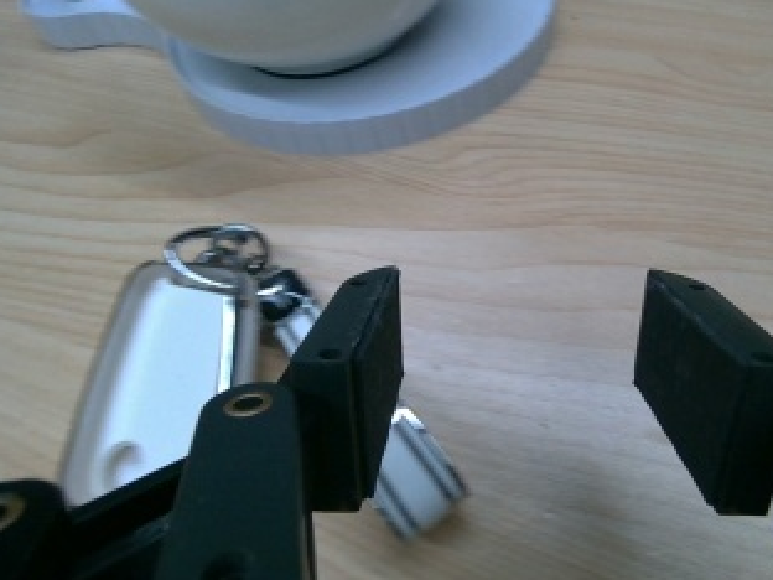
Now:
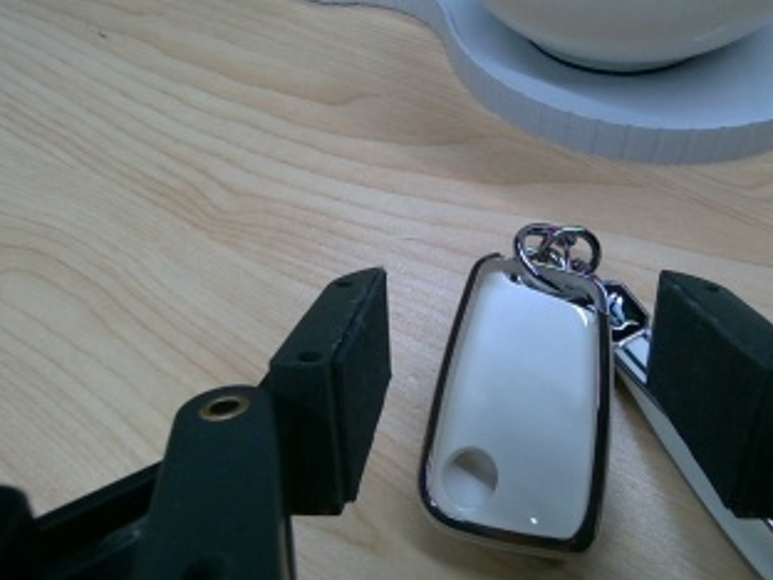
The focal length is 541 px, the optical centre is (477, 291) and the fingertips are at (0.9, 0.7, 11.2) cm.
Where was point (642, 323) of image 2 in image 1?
[303, 300]
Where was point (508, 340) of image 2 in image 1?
[166, 336]
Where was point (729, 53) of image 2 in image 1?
[423, 35]
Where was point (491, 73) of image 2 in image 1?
[200, 94]
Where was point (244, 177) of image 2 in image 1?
out of view
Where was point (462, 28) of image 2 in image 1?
[183, 57]
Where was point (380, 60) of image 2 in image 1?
[117, 97]
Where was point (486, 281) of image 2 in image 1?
[147, 287]
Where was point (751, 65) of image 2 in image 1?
[440, 46]
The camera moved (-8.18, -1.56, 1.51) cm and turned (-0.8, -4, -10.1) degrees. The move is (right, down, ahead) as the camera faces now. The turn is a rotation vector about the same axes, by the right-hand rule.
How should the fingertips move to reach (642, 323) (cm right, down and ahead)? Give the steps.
Match in image 1: (303, 300)
Lens distortion: small
Without the rotation = (303, 300) rotated by (0.8, 4, 10.1) degrees = (345, 266)
Disparity in x = 345 - 642 = -297 px
Pixels from centre = 345 - 477 = -132 px
Depth = (focal length * move right - pixels from centre * move ahead) / disparity = (541 * (-8.18) - (-132) * 1.51) / (-297) = (-4425.38 - (-199.32)) / (-297) = -4226.06 / (-297) = 14.2 cm
Right of the camera = (x - centre x) * depth / focal length = (642 - 477) * 14.2 / 541 = 4.3 cm
Down from the camera = (y - centre y) * depth / focal length = (323 - 291) * 14.2 / 541 = 0.8 cm
Offset = (right, down, depth) - fingertips = (4.3, 0.8, 14.2) - (0.9, 0.7, 11.2) = (3.4, 0.1, 3.0) cm
If I closed now, would that point be between the fingertips? no
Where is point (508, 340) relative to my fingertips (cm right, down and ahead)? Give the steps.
Match in image 1: (166, 336)
Lens distortion: small
Without the rotation = (166, 336) rotated by (0.8, 4, 10.1) degrees = (212, 277)
Disparity in x = 212 - 508 = -296 px
Pixels from centre = 212 - 477 = -265 px
Depth = (focal length * move right - pixels from centre * move ahead) / disparity = (541 * (-8.18) - (-265) * 1.51) / (-296) = (-4425.38 - (-400.15)) / (-296) = -4025.23 / (-296) = 13.6 cm
Right of the camera = (x - centre x) * depth / focal length = (508 - 477) * 13.6 / 541 = 0.8 cm
Down from the camera = (y - centre y) * depth / focal length = (340 - 291) * 13.6 / 541 = 1.2 cm
Offset = (right, down, depth) - fingertips = (0.8, 1.2, 13.6) - (0.9, 0.7, 11.2) = (-0.1, 0.5, 2.4) cm
If I closed now, would that point be between the fingertips? no
